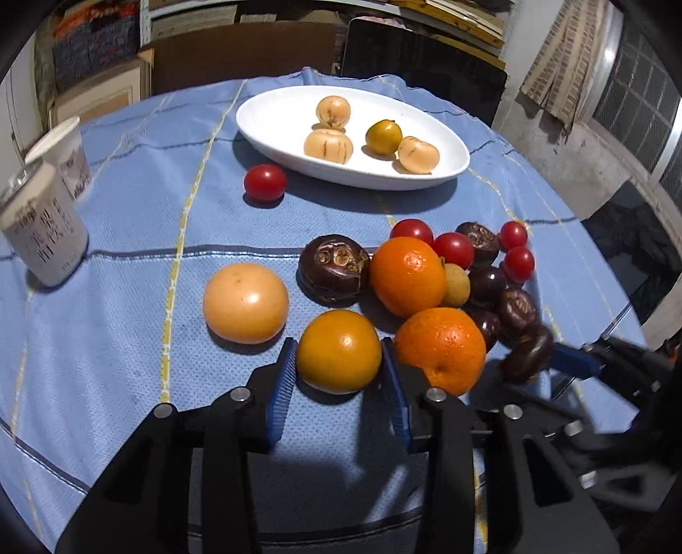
20 centimetres: is the yellow-orange fruit at (339,350) farther than that from the camera?
No
What's the as-the-crow-flies distance from the point at (259,159) to the yellow-orange fruit at (339,350)? Reply in plain English.
Best guess: 20.2 centimetres.
Depth estimate for the point at (295,202), please. Reply in plain English.
The camera is 19.3 centimetres from the point at (295,202).
Which is the far one, the point at (307,489) or the point at (179,187)? Reply in plain English.
The point at (179,187) lies farther out.
What margin of depth does the point at (259,159) have over the point at (170,211)? Reply in plain English.
It's 5.1 centimetres farther away.
Is the point at (462,488) or is the point at (289,281) the farther one from the camera? Reply in plain English.
Looks like the point at (289,281).
What distance separates the point at (170,211) from the point at (307,489)? Reply in plain English.
20.7 centimetres
Not the pixel distance, the real one: how far is the point at (462,488) from the point at (289,281)? Reply in plain English.
About 13.6 centimetres apart.
